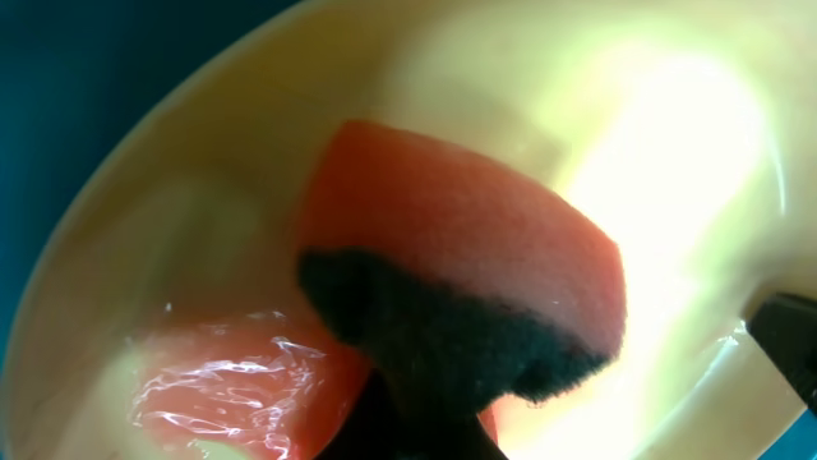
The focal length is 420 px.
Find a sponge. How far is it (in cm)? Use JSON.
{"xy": [461, 274], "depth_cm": 7.4}
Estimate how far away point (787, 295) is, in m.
0.117
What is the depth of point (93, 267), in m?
0.072
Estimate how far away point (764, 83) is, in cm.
8.6
